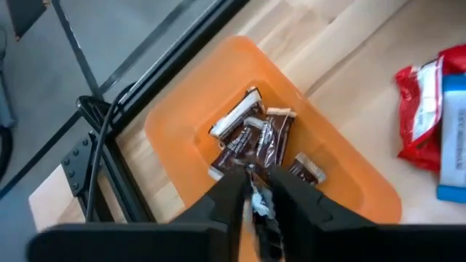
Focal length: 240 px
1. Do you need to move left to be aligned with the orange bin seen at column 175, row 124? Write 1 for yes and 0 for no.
1
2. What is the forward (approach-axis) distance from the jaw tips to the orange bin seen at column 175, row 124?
approximately 14.1 centimeters
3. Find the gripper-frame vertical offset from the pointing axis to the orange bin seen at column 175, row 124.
down: 2.2 centimeters
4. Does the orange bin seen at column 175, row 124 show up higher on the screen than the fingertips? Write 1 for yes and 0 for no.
1
